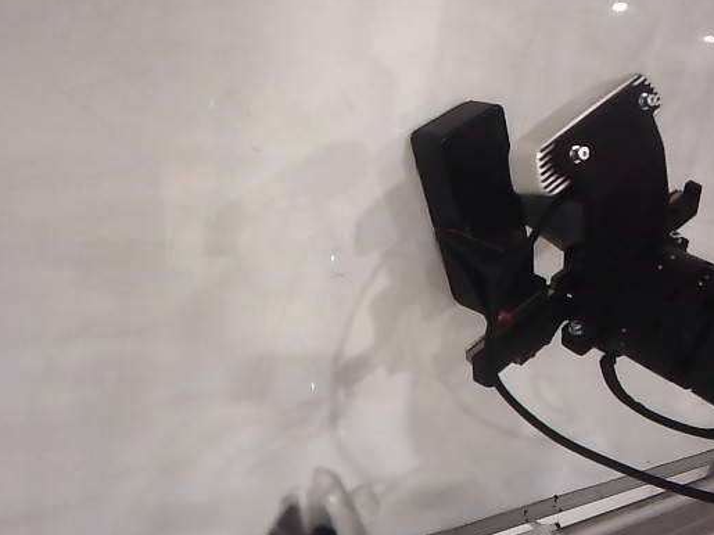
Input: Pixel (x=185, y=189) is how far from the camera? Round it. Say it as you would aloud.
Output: Twenty-nine centimetres.
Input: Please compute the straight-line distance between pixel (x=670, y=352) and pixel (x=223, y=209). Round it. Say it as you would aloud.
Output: Twenty-two centimetres.
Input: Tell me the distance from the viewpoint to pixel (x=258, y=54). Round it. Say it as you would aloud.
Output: Twenty-nine centimetres.
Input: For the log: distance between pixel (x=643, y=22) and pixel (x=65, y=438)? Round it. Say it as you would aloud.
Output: Forty-one centimetres.
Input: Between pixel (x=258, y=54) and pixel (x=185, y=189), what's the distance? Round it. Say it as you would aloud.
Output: Seven centimetres.
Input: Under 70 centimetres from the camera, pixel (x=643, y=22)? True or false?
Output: True.
